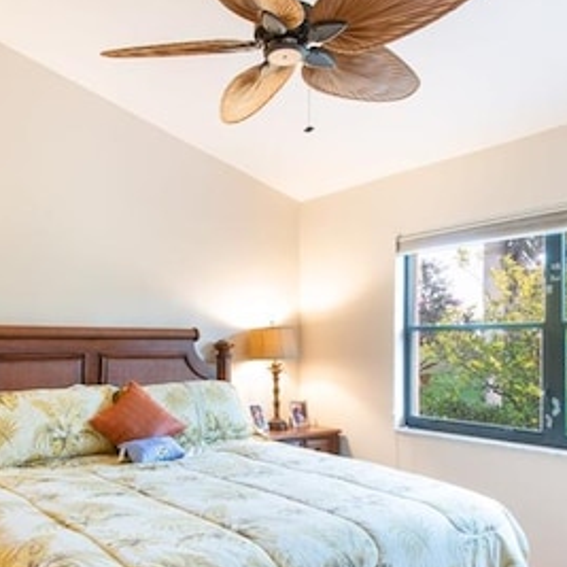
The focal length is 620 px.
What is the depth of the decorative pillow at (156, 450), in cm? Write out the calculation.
Edge pixels: (118, 454), (184, 447)
Physical size ≈ 31.1 cm
Size in the image = √((184 - 118)² + (454 - 447)²) = 66 px
Depth = focal length · physical size / size in the image = 620 · 31.1 / 66 = 292.2 cm
